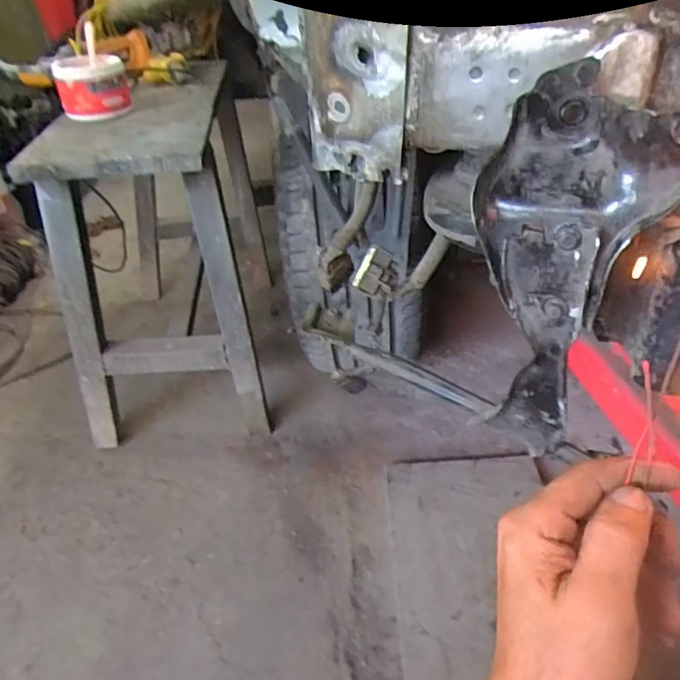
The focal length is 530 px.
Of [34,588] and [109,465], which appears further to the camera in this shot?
[109,465]

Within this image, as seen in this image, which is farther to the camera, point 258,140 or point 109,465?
point 258,140

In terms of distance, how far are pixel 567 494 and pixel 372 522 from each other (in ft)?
2.559

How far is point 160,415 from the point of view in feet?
3.941

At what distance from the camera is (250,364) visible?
1.028 m

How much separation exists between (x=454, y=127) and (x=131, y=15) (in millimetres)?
1092

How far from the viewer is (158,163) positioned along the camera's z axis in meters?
0.738

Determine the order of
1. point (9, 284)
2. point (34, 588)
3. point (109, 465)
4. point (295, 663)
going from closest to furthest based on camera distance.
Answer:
point (295, 663)
point (34, 588)
point (109, 465)
point (9, 284)

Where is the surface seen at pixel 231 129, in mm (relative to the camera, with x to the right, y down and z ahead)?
(-294, -569, 1435)

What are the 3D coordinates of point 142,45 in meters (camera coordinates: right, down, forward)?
(-0.452, -0.674, 1.217)

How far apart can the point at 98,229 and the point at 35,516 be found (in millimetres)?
1463

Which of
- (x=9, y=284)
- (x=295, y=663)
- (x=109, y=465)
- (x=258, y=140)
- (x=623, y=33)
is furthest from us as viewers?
(x=9, y=284)

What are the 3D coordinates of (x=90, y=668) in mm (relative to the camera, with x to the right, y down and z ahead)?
(-369, 487, 787)

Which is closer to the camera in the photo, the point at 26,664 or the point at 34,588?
the point at 26,664

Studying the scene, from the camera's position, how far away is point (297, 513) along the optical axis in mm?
1001

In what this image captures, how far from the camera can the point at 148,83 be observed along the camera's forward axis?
1.069 m

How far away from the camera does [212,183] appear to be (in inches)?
32.86

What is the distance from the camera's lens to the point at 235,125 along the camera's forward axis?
4.734 ft

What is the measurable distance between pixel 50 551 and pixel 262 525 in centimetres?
37.3

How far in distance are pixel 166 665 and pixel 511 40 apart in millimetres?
879

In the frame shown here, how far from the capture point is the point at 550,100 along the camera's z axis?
0.285 m

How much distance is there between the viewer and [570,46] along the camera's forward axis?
296 millimetres

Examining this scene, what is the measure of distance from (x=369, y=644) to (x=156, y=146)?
80.9 cm
